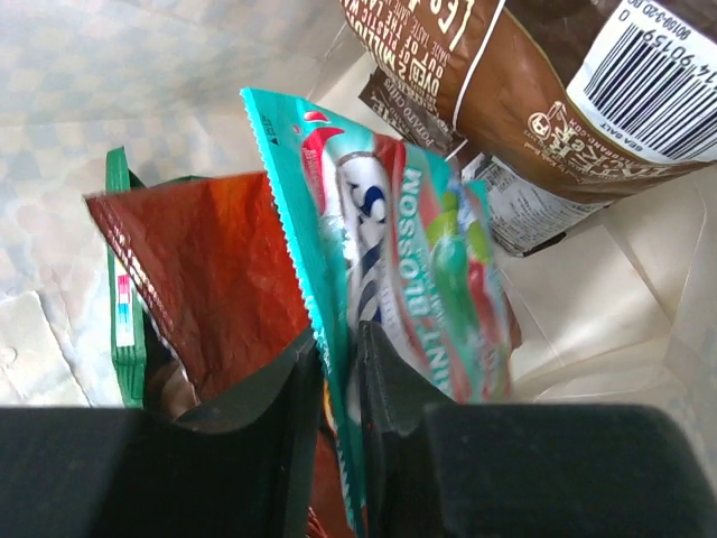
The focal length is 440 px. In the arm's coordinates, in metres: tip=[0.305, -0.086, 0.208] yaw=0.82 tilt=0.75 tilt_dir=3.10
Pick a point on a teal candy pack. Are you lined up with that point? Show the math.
Teal candy pack: pixel (387, 230)
Spot straight below the gripper: (492, 223)
Error right in the picture ~ 0.005 m, after correcting for the viewing angle (in raw pixels, the point is left of the landing spot)
Error up in the picture ~ 0.031 m
Picture right, in the arm's axes = (cos(yaw), sin(yaw)) = (cos(0.82), sin(0.82)) = (0.682, 0.731)
Picture up, in the arm's axes = (-sin(yaw), cos(yaw)) = (-0.731, 0.682)
Move = error right * picture right + error up * picture up = 0.005 * (0.682, 0.731) + 0.031 * (-0.731, 0.682) = (-0.019, 0.025) m
New position = tip + move = (0.305, -0.086) + (-0.019, 0.025) = (0.286, -0.061) m
Length of the move = sqrt((-0.019)**2 + 0.025**2) = 0.031 m
Lined up (within 0.02 m)? 0.031 >= 0.02, so no
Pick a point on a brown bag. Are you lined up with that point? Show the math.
Brown bag: pixel (588, 94)
Spot straight below the gripper: (492, 223)
Error right in the picture ~ 0.063 m
Error up in the picture ~ 0.073 m
Picture right, in the arm's axes = (cos(yaw), sin(yaw)) = (cos(0.82), sin(0.82)) = (0.682, 0.731)
Picture up, in the arm's axes = (-sin(yaw), cos(yaw)) = (-0.731, 0.682)
Move = error right * picture right + error up * picture up = 0.063 * (0.682, 0.731) + 0.073 * (-0.731, 0.682) = (-0.010, 0.096) m
New position = tip + move = (0.305, -0.086) + (-0.010, 0.096) = (0.295, 0.010) m
Length of the move = sqrt((-0.010)**2 + 0.096**2) = 0.097 m
Lined up (within 0.02 m)? 0.097 >= 0.02, so no
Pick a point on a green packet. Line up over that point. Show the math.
Green packet: pixel (132, 336)
Spot straight below the gripper: (492, 223)
Error right in the picture ~ -0.083 m
Error up in the picture ~ -0.013 m
Picture right, in the arm's axes = (cos(yaw), sin(yaw)) = (cos(0.82), sin(0.82)) = (0.682, 0.731)
Picture up, in the arm's axes = (-sin(yaw), cos(yaw)) = (-0.731, 0.682)
Move = error right * picture right + error up * picture up = -0.083 * (0.682, 0.731) + (-0.013) * (-0.731, 0.682) = (-0.047, -0.070) m
New position = tip + move = (0.305, -0.086) + (-0.047, -0.070) = (0.258, -0.156) m
Length of the move = sqrt((-0.047)**2 + (-0.070)**2) = 0.084 m
Lined up before the move (within 0.02 m)? 0.084 >= 0.02, so no
